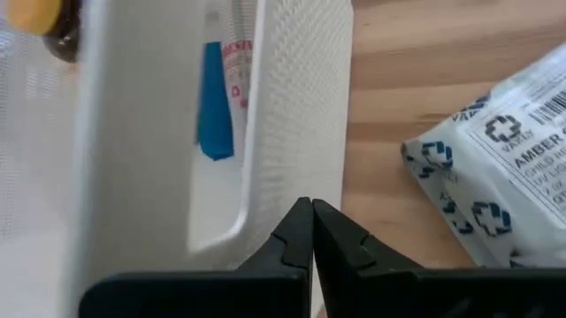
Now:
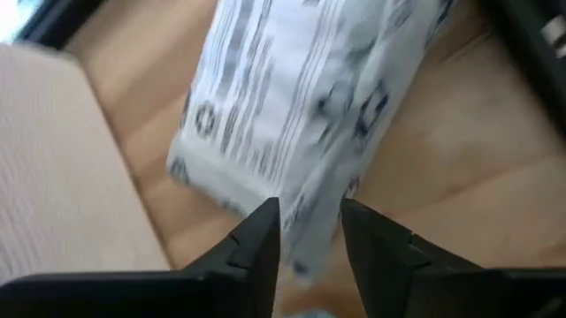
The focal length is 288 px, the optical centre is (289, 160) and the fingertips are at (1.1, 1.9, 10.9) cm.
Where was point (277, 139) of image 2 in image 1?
out of view
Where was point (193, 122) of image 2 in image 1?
[482, 122]
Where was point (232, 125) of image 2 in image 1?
[543, 149]
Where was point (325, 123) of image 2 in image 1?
out of view
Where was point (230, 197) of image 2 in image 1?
[501, 204]
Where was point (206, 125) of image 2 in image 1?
[503, 133]
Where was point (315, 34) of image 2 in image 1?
out of view
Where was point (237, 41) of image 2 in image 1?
out of view
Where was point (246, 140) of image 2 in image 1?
[555, 169]
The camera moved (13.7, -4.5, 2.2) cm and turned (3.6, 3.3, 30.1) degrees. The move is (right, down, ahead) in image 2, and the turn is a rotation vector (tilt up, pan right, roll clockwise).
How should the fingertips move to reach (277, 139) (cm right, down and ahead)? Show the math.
Match in image 1: out of view, so can't triangulate
Depth ≈ 12.6 cm
Right of the camera = (x − centre x) × depth / focal length = (277 − 289) × 12.6 / 288 = -0.5 cm
Down from the camera = (y − centre y) × depth / focal length = (139 − 160) × 12.6 / 288 = -0.9 cm
From the fingertips = (right, down, depth) − fingertips = (-0.5, -0.9, 12.6) − (1.1, 1.9, 10.9) = (-1.6, -2.8, 1.7) cm
If I closed now, would that point be between the fingertips? no
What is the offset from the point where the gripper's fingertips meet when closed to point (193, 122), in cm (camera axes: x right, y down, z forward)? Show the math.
Match in image 1: (482, 122)
Lens distortion: small
Without the rotation = (482, 122) rotated by (-3.6, -3.3, -30.1) degrees = (419, 57)
Disparity in x = 419 − 193 = 226 px
Pixels from centre = 419 − 289 = 130 px
Depth = (focal length × move right − pixels from centre × move ahead) / disparity = (288 × 13.7 − 130 × 2.2) / 226 = (3945.6 − 286) / 226 = 3659.6 / 226 = 16.2 cm
Right of the camera = (x − centre x) × depth / focal length = (193 − 289) × 16.2 / 288 = -5.4 cm
Down from the camera = (y − centre y) × depth / focal length = (122 − 160) × 16.2 / 288 = -2.1 cm
From the fingertips = (right, down, depth) − fingertips = (-5.4, -2.1, 16.2) − (1.1, 1.9, 10.9) = (-6.5, -4.0, 5.3) cm
If I closed now, would that point be between the fingertips? no
